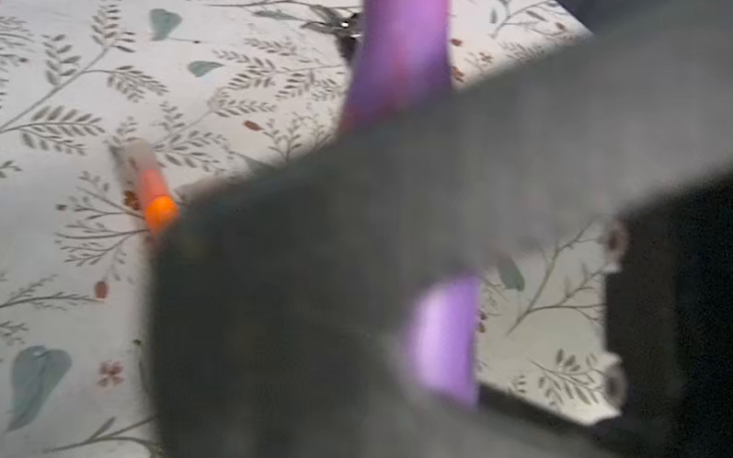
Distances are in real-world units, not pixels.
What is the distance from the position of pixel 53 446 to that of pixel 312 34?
29.9cm

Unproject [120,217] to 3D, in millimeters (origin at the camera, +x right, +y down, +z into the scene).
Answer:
(-115, -4, 292)

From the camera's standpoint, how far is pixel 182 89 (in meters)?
0.356

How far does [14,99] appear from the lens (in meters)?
0.310

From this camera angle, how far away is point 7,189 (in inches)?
11.01

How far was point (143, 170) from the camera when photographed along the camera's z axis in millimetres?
300

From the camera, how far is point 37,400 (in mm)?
232

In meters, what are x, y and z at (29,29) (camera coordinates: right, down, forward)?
(-0.181, -0.099, 0.340)

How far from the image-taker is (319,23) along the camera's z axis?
0.442 m

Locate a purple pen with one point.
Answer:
(403, 21)

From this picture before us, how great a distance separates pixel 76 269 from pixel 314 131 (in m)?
0.160

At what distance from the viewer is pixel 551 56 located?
0.118 ft

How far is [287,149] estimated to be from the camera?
0.360 m
